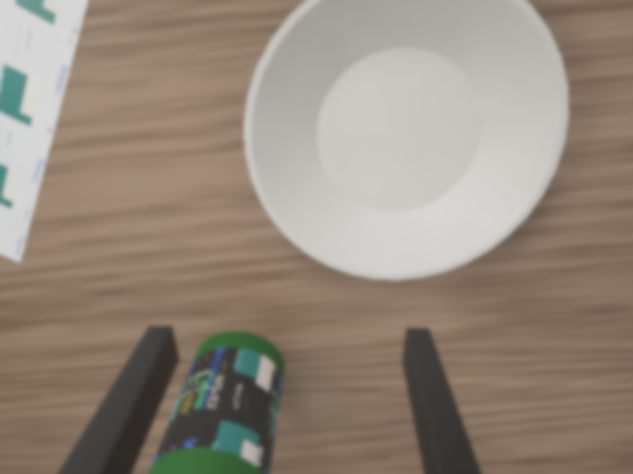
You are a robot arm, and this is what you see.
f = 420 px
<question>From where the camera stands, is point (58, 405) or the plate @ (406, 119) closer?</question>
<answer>plate @ (406, 119)</answer>
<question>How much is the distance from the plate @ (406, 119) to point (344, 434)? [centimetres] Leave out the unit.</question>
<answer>23.4</answer>
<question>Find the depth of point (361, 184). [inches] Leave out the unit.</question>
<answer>8.4</answer>
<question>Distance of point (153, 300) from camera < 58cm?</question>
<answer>Yes.</answer>
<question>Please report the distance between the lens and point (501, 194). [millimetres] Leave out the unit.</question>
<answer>201</answer>
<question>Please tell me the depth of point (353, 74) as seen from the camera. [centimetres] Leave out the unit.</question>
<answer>18.7</answer>
